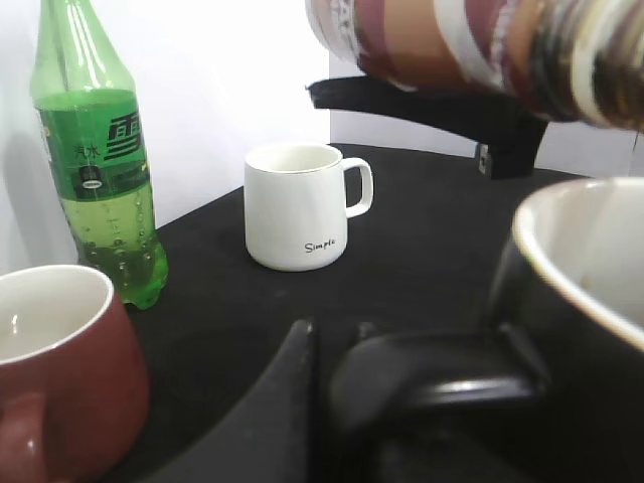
[INFO] farther target (the surface at x=463, y=289, the surface at x=210, y=356): The surface at x=463, y=289
[INFO] camera depth of the surface at x=70, y=329: 26.3 cm
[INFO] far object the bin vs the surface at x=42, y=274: Not in this picture
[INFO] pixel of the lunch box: Can't see any lunch box
